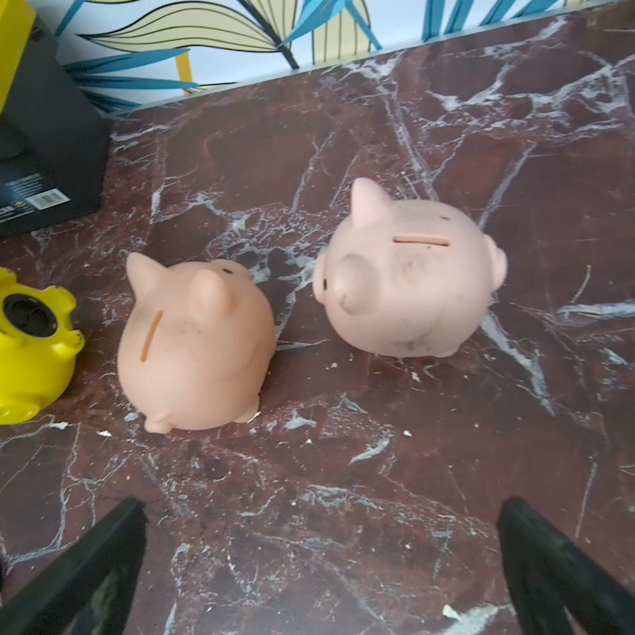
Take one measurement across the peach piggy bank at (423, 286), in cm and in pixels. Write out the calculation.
Real size ~ 10.5 cm
Opposite edges: (329, 242), (484, 315)
Apparent size = sqrt((484 - 329)**2 + (315 - 242)**2) = 171 px
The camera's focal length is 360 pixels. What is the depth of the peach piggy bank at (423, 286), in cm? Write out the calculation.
Depth = focal length * real size / apparent size = 360 * 10.5 / 171 = 22.1 cm
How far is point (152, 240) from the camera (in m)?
0.40
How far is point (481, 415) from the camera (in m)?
0.26
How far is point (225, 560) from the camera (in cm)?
26.2
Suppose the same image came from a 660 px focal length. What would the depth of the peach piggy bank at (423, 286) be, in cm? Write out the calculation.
Depth = focal length * real size / apparent size = 660 * 10.5 / 171 = 40.5 cm
